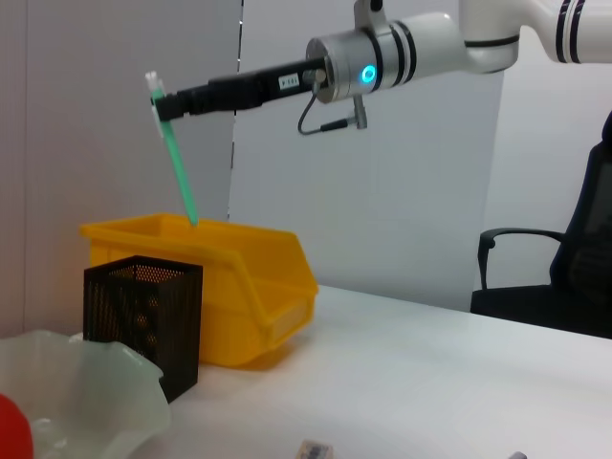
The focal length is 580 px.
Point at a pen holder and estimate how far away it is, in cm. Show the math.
Pixel: (143, 306)
Edges: (83, 326), (200, 330)
Size in the image = √((200 − 83)² + (330 − 326)²) = 117 px
Real size ≈ 9.7 cm
Depth = focal length × real size / size in the image = 580 × 9.7 / 117 = 48.1 cm
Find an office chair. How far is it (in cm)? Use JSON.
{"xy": [565, 269], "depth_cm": 218.2}
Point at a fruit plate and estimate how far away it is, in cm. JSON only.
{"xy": [85, 382], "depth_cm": 44.5}
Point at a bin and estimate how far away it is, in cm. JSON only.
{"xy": [248, 277], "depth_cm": 53.3}
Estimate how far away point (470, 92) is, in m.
0.838
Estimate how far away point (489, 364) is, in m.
0.638
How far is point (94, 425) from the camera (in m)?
0.433
